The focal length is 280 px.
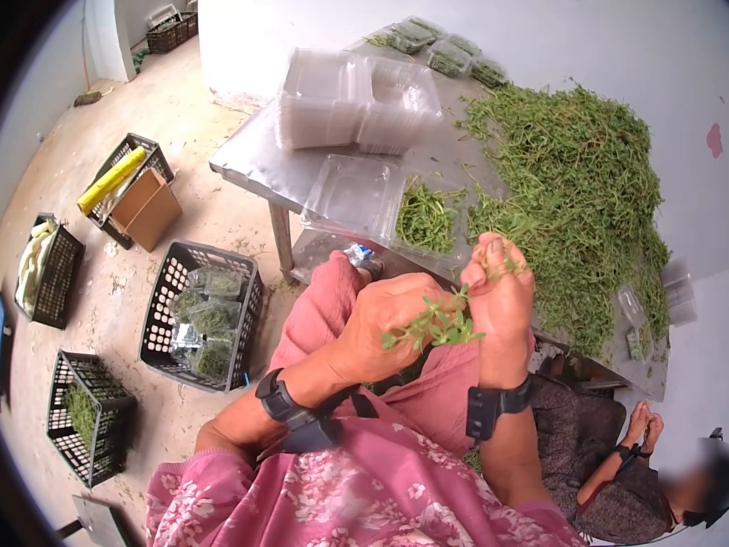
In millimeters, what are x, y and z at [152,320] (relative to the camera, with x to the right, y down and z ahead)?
(-759, 153, 770)

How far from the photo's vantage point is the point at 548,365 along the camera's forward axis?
1.06m

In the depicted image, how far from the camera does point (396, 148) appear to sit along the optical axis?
0.42 meters

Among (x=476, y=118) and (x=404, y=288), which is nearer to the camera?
(x=404, y=288)

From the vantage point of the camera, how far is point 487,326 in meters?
0.27

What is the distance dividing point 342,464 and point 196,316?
0.82 meters

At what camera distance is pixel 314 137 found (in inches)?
14.94

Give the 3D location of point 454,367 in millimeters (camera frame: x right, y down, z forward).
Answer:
(134, 143, 392)

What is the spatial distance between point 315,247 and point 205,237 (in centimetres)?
55.9

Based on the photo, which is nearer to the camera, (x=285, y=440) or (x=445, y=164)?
(x=285, y=440)

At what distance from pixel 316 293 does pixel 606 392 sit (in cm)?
170.8

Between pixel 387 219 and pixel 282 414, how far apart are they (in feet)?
0.89

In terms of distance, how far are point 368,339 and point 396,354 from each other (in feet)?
0.08

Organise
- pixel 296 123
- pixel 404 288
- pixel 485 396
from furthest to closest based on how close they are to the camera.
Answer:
pixel 296 123 → pixel 485 396 → pixel 404 288

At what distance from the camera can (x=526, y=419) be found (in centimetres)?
26.5

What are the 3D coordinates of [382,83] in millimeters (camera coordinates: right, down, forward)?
(20, -322, 397)

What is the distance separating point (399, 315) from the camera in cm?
20.2

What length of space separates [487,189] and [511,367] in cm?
35.8

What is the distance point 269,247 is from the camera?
1169 mm

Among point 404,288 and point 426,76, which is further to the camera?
point 426,76

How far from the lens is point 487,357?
0.908ft

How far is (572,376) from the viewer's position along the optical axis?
4.293 feet

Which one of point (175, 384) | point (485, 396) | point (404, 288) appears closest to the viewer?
point (404, 288)
